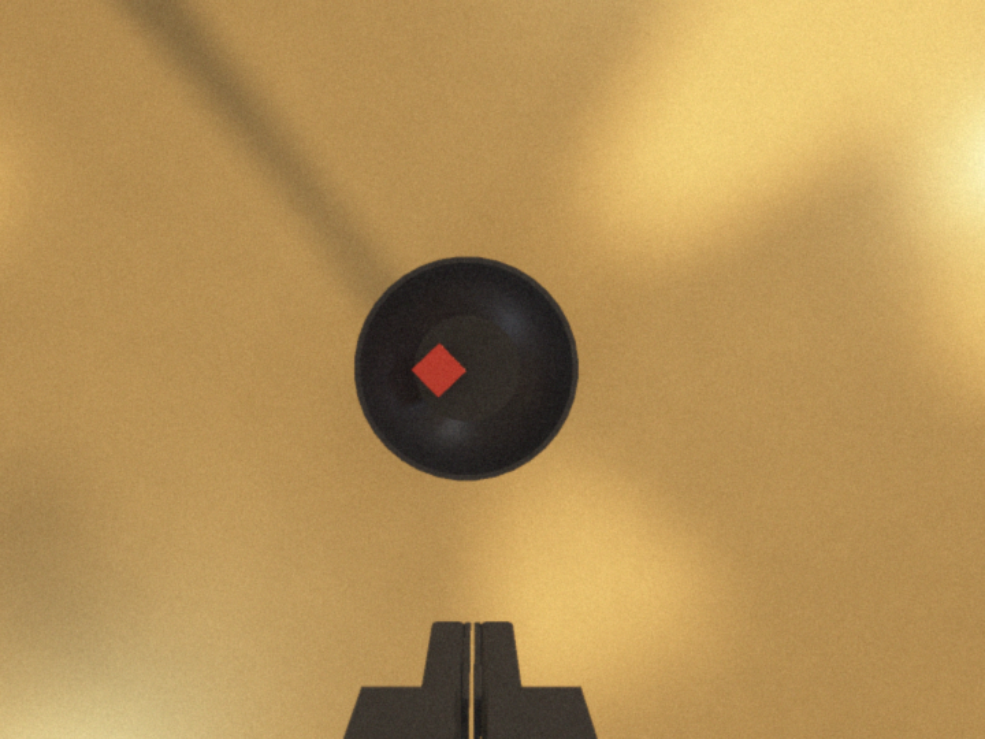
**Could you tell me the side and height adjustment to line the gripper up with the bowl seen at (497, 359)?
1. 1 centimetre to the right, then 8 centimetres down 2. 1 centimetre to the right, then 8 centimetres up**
2.

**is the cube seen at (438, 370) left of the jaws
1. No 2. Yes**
2.

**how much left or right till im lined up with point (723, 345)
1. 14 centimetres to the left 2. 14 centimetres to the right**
2.

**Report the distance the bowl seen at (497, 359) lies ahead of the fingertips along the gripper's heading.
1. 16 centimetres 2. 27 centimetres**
1.

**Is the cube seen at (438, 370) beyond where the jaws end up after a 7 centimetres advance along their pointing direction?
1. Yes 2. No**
1.

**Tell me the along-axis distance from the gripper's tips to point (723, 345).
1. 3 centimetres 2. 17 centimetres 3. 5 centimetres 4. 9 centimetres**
2.

